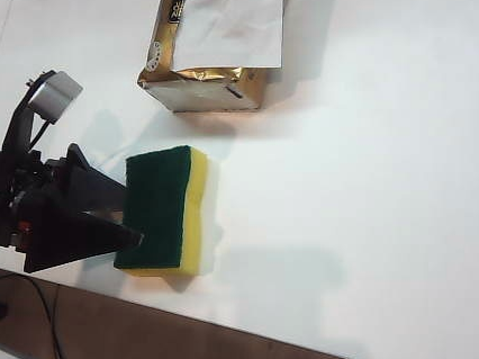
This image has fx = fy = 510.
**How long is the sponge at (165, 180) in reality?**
Probably 10.6 cm.

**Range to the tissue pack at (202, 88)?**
Around 40.8 cm.

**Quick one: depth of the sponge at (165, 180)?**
Roughly 42.6 cm.

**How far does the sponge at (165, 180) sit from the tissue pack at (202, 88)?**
Approximately 8.1 cm.

